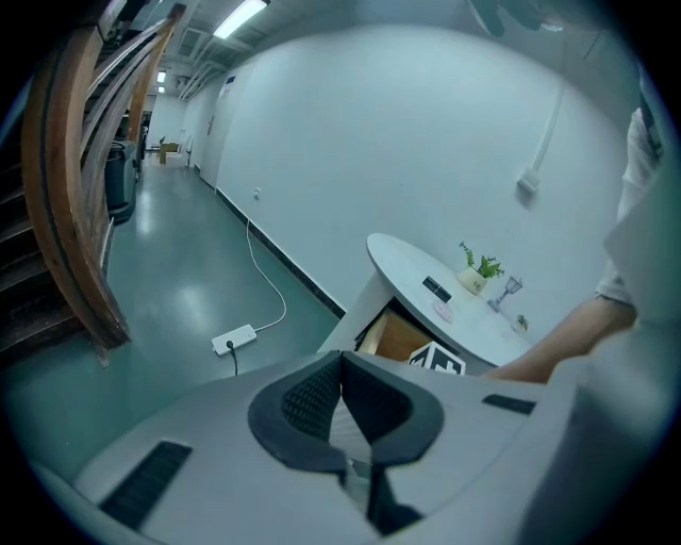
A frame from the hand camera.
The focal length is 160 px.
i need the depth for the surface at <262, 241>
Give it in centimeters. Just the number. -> 153.2
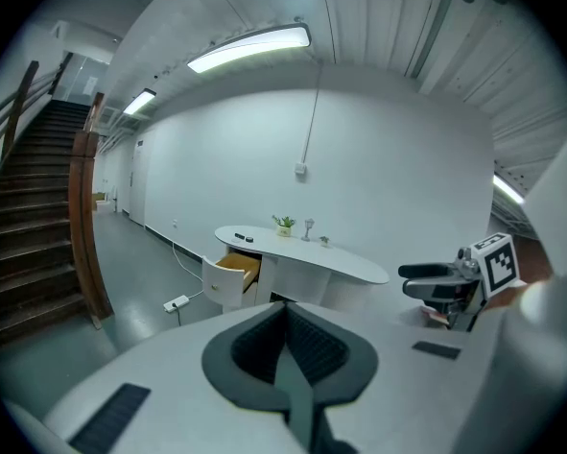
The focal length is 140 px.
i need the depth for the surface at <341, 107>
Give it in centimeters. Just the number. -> 105.8
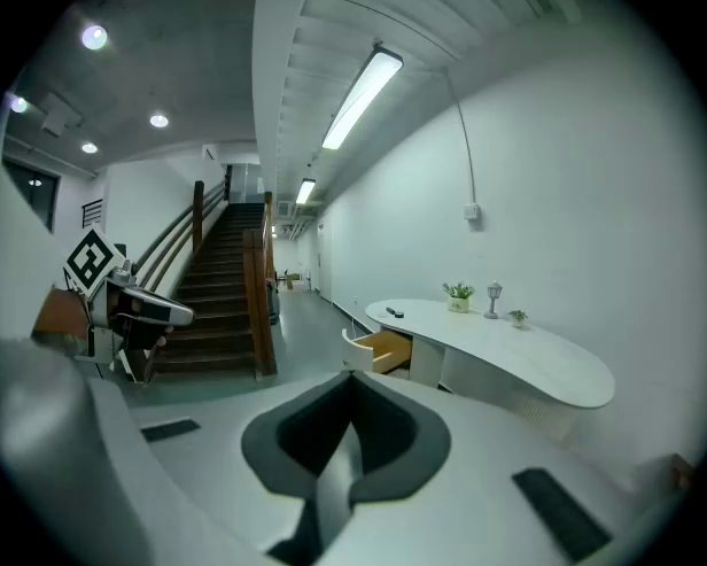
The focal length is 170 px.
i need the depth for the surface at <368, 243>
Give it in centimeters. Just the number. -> 216.8
